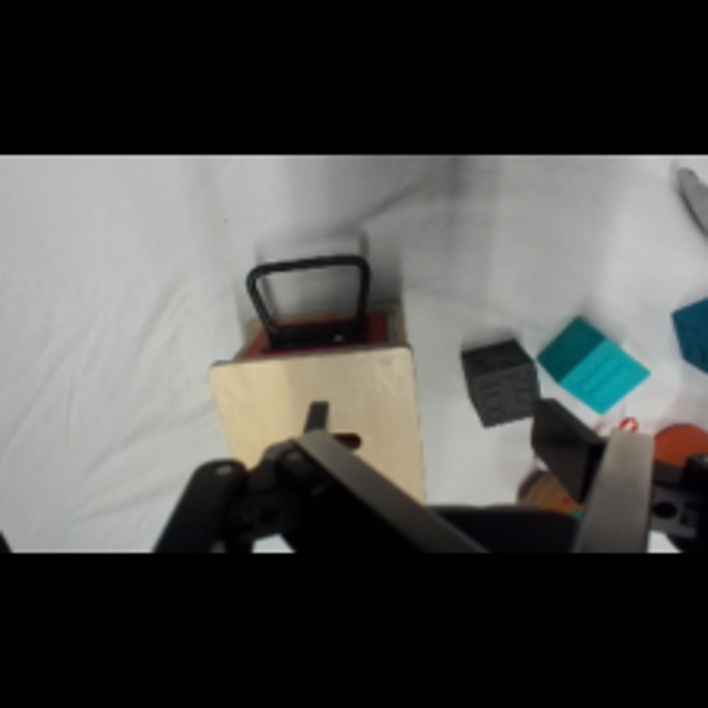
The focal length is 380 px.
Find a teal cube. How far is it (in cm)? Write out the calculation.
Location: (589, 365)
Edge pixels: (571, 389), (615, 344)
Apparent size = sqrt((615 - 571)^2 + (389 - 344)^2) = 63 px
True size ≈ 5.2 cm
Depth = focal length * true size / apparent size = 380 * 5.2 / 63 = 31.4 cm
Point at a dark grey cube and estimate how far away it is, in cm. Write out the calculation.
Location: (504, 380)
Edge pixels: (494, 345), (513, 422)
Apparent size = sqrt((513 - 494)^2 + (422 - 345)^2) = 79 px
True size ≈ 7.5 cm
Depth = focal length * true size / apparent size = 380 * 7.5 / 79 = 36.1 cm
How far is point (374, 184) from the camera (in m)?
0.33
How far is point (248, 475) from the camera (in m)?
0.10
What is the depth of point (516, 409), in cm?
35.5
